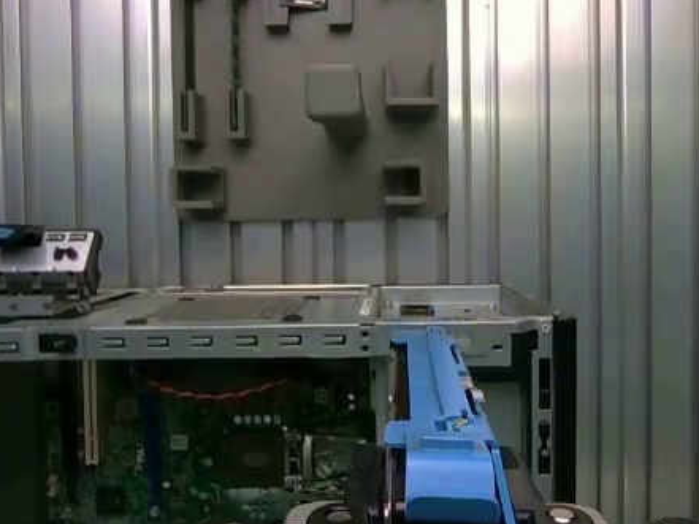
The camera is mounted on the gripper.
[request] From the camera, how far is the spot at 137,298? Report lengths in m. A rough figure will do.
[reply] 0.44 m
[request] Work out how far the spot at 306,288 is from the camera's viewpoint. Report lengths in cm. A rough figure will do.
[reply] 47 cm
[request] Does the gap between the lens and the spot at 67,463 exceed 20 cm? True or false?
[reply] true
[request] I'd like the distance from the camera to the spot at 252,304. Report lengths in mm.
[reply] 380 mm
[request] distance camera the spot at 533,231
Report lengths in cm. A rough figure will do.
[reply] 48 cm
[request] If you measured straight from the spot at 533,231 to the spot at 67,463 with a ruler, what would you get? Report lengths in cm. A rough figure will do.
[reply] 39 cm
